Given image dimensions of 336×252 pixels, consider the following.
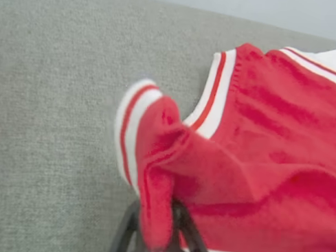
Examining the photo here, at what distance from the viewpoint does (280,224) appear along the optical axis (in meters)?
0.140

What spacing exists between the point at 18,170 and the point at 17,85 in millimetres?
54

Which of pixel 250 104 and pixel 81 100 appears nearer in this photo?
pixel 81 100

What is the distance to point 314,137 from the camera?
200mm

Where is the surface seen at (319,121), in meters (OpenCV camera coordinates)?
(0.091, -0.002, 0.210)

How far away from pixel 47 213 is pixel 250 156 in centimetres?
10.2

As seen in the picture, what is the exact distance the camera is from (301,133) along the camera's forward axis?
0.638 ft

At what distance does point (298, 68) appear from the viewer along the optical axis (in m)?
0.249

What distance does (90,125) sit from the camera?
0.166m

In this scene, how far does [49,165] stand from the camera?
0.143 meters

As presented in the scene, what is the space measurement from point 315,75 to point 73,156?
0.184 meters

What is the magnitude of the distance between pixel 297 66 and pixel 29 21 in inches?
7.14

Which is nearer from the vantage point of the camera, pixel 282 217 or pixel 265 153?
pixel 282 217

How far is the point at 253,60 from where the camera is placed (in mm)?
238

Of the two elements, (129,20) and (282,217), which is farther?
(129,20)

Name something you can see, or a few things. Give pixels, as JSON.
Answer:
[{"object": "red cloth", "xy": [157, 197]}]

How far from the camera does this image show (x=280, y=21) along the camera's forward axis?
0.574 meters

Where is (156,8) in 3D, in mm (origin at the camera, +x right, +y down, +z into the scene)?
(-10, -93, 288)
